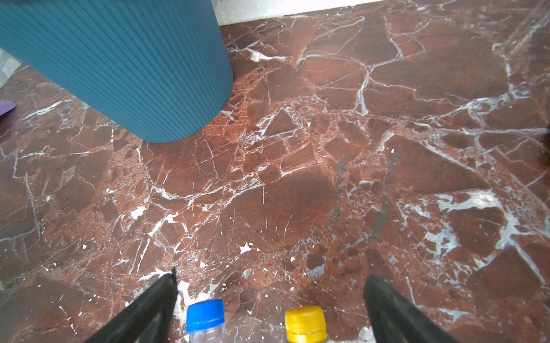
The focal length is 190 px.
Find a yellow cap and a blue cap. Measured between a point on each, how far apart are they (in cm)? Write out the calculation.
Yellow cap: at (305, 322), depth ≈ 13.9 cm
Blue cap: at (205, 319), depth ≈ 15.3 cm
Offset in the image plane ≈ 7.7 cm
Depth offset = 15.3 - 13.9 = 1.4 cm
Total distance = sqrt(offset in the image plane^2 + depth offset^2) = sqrt(7.7^2 + 1.4^2) = 7.8 cm
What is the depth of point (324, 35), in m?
0.322
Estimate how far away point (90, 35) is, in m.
0.156
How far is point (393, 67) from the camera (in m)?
0.267
